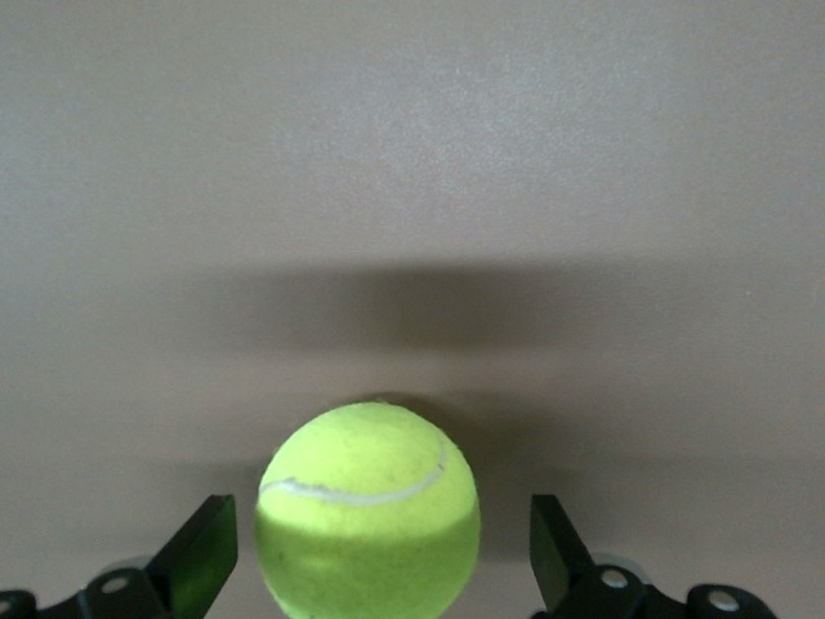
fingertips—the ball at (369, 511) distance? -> Something like 3.9 centimeters.
